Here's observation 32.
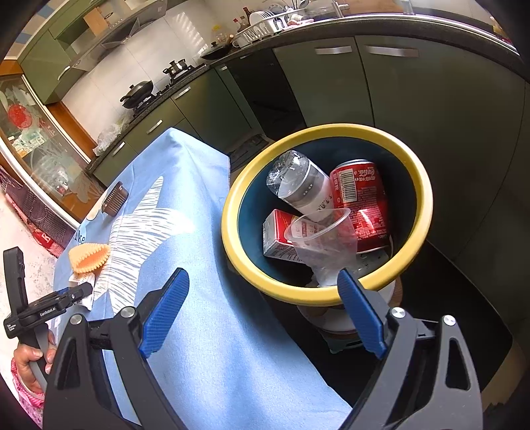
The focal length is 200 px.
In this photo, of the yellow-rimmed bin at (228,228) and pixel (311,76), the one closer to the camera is the yellow-rimmed bin at (228,228).
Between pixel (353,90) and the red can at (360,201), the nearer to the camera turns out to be the red can at (360,201).
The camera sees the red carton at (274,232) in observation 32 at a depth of 10 in.
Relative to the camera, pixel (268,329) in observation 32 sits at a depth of 7 in.
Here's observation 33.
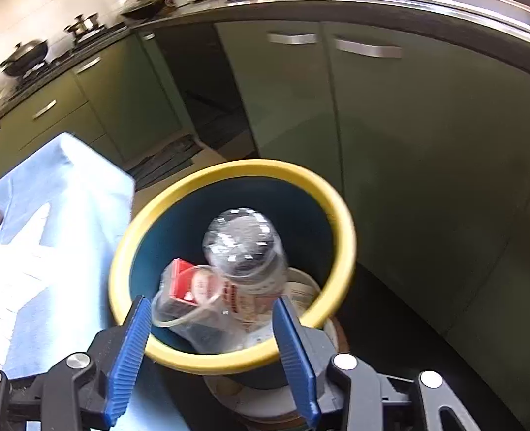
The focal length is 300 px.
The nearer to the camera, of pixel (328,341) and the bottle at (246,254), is pixel (328,341).
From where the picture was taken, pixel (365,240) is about 31 in away.
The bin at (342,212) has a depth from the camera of 10 in.
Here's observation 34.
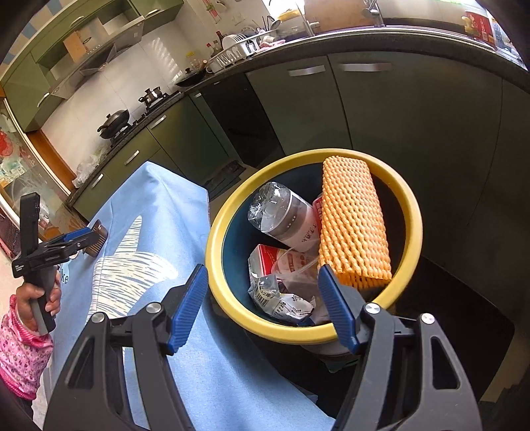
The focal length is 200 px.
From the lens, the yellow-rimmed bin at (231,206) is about 10 in away.
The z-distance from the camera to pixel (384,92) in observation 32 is 15 in.
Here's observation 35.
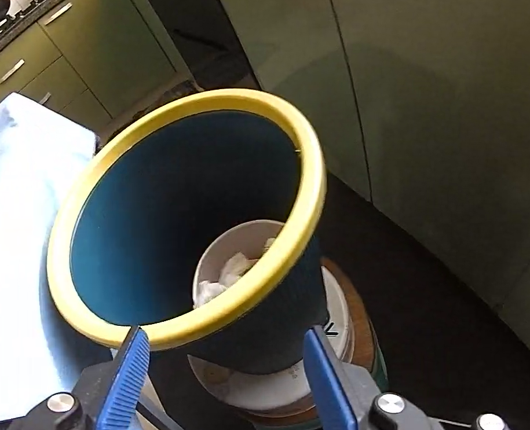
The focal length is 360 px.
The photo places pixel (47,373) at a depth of 8 in.
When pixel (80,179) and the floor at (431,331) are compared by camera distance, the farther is the floor at (431,331).
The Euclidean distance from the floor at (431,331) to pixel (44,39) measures 69 in.
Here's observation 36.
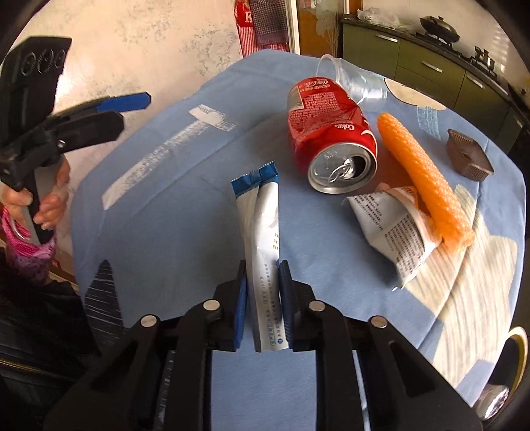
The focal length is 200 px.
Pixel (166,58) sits 24 in from the camera.
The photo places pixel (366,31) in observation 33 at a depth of 15 in.
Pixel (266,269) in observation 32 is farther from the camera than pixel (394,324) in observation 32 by 7 in.
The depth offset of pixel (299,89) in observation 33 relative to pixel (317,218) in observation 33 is 13 in.
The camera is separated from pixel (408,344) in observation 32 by 2 in.
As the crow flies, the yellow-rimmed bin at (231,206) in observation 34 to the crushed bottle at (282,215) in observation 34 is 3 in.
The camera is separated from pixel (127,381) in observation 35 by 3 in.
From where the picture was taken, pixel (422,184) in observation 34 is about 16 in away.
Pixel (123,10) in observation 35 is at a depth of 53 in.
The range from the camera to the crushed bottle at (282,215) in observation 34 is 10 in.
